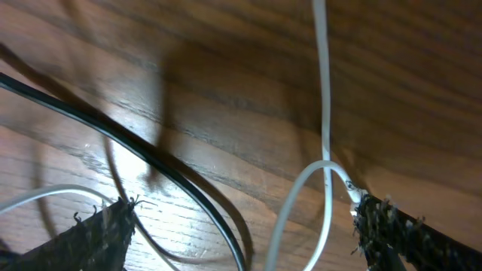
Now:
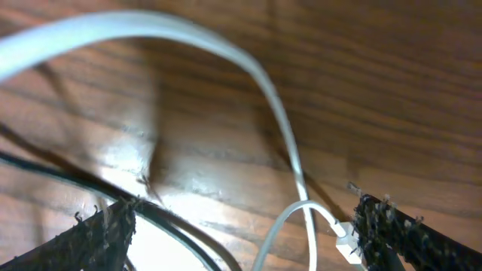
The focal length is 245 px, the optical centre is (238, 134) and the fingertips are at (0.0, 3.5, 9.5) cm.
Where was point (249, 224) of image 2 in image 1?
[262, 183]
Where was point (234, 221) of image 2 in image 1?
[247, 178]
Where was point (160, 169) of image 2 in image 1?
[173, 114]
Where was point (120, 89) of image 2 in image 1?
[139, 15]
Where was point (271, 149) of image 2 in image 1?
[295, 104]
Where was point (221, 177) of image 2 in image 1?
[239, 128]
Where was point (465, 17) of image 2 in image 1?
out of view
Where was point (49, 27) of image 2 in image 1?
out of view
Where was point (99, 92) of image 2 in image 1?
[115, 16]
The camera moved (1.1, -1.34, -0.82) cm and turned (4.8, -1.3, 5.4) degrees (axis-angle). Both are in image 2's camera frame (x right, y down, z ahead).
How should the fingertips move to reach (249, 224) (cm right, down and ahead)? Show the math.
In image 1: (262, 183)
Lens distortion: small
With the camera's turn undone = (262, 183) rotated by (-4.8, 1.3, -5.4) degrees = (274, 202)
Shift in x = 274 - 249 = 25 px
Pixels from centre = 274 - 238 = 36 px
Depth = (focal length × move right - pixels from centre × move ahead) / shift = (245 × 1.1 - 36 × (-0.82)) / 25 = (269.5 - (-29.52)) / 25 = 299.02 / 25 = 12.0 cm
Right of the camera = (x - centre x) × depth / focal length = (249 - 238) × 12.0 / 245 = 0.5 cm
Down from the camera = (y - centre y) × depth / focal length = (224 - 134) × 12.0 / 245 = 4.4 cm
From the fingertips = (right, down, depth) - fingertips = (0.5, 4.4, 12.0) - (0.0, 3.5, 9.5) = (0.5, 0.9, 2.5) cm
Between the fingers? no
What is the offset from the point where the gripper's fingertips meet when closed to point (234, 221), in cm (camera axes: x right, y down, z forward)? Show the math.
In image 1: (247, 178)
Lens distortion: small
With the camera's turn undone = (247, 178) rotated by (-4.8, 1.3, -5.4) degrees = (258, 198)
Shift in x = 258 - 234 = 24 px
Pixels from centre = 258 - 238 = 20 px
Depth = (focal length × move right - pixels from centre × move ahead) / shift = (245 × 1.1 - 20 × (-0.82)) / 24 = (269.5 - (-16.4)) / 24 = 285.9 / 24 = 11.9 cm
Right of the camera = (x - centre x) × depth / focal length = (234 - 238) × 11.9 / 245 = -0.2 cm
Down from the camera = (y - centre y) × depth / focal length = (221 - 134) × 11.9 / 245 = 4.2 cm
From the fingertips = (right, down, depth) - fingertips = (-0.2, 4.2, 11.9) - (0.0, 3.5, 9.5) = (-0.2, 0.7, 2.4) cm
Between the fingers? no
